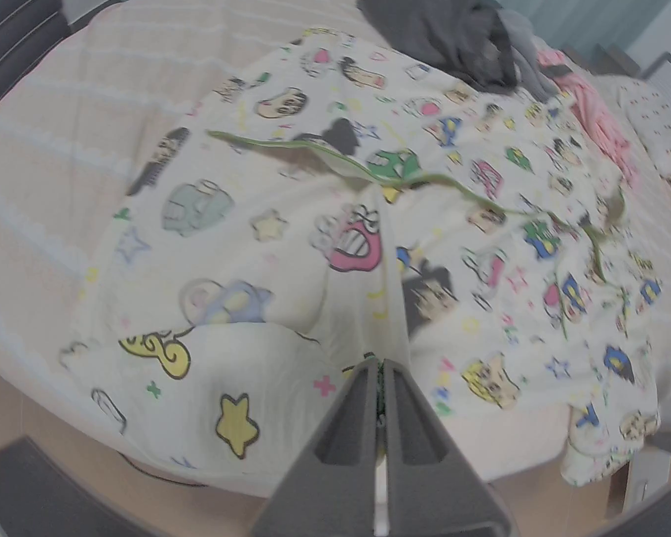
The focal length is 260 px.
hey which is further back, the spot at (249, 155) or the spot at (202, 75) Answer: The spot at (202, 75)
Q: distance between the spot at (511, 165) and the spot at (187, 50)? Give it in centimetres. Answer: 40.4cm
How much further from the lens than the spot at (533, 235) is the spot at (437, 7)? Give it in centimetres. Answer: 4.2cm
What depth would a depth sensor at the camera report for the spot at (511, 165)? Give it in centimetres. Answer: 22.1cm
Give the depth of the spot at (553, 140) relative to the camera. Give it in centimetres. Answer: 26.7cm
